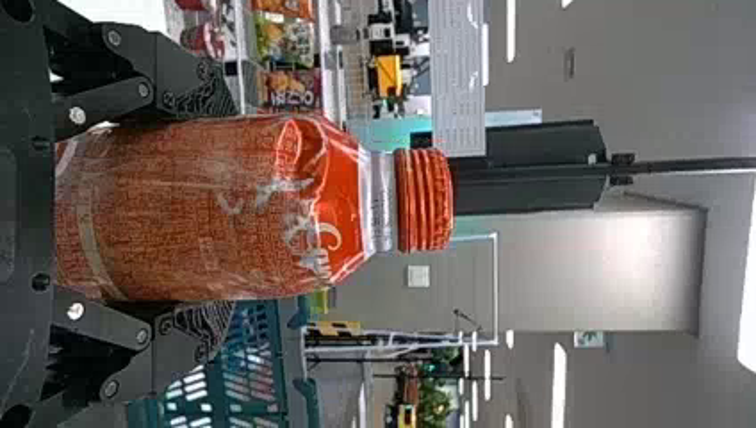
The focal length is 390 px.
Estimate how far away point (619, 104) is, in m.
2.883
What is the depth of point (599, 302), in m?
2.162
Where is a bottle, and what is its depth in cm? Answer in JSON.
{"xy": [205, 209], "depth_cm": 12.3}
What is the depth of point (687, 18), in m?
2.178
